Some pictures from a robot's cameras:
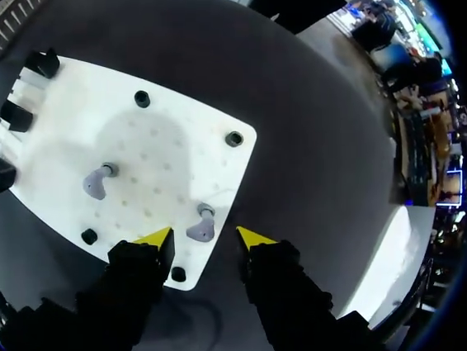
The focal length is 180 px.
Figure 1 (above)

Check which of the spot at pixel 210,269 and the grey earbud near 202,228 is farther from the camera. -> Probably the spot at pixel 210,269.
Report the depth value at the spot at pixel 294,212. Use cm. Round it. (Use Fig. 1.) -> Maybe 17 centimetres.
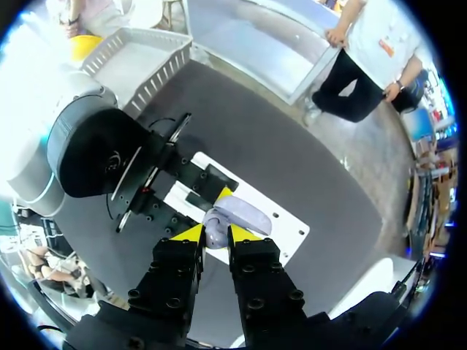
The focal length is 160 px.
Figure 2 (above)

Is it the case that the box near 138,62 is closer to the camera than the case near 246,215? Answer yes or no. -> No
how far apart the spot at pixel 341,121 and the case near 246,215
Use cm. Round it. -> Just about 153 centimetres.
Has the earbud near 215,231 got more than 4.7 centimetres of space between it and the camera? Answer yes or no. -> Yes
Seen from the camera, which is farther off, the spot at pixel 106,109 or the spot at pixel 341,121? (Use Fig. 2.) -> The spot at pixel 341,121, I'd say.
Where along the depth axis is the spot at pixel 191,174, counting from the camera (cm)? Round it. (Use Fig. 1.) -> It's about 13 centimetres away.
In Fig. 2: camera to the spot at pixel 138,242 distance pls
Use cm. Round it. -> Its depth is about 27 centimetres.
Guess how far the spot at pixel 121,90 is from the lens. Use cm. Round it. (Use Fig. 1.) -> Approximately 11 centimetres.
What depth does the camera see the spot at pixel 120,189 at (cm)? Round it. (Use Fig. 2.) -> The camera is 10 centimetres from the spot at pixel 120,189.
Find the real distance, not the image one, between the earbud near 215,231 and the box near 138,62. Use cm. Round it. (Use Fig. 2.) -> Somewhere around 48 centimetres.
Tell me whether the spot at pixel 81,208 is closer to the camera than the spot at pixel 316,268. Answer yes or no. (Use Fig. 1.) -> Yes
